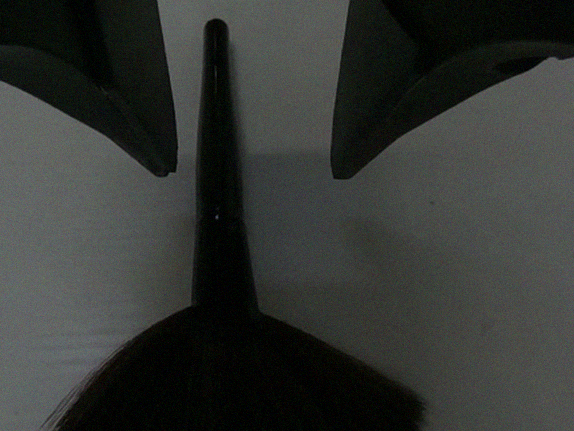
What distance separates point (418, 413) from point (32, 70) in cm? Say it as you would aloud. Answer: Eleven centimetres
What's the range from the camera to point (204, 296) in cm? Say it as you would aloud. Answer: Thirteen centimetres
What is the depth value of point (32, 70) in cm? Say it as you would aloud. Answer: Seven centimetres
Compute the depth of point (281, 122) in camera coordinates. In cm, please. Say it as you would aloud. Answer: Nineteen centimetres
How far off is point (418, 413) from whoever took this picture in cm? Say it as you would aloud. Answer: Twelve centimetres
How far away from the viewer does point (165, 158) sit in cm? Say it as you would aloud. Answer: Twelve centimetres
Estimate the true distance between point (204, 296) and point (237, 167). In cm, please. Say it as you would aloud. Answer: Five centimetres
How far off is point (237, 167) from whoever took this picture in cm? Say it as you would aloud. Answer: Seventeen centimetres
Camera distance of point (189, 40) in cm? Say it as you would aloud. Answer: Twenty-three centimetres
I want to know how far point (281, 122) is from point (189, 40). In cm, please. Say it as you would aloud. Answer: Seven centimetres
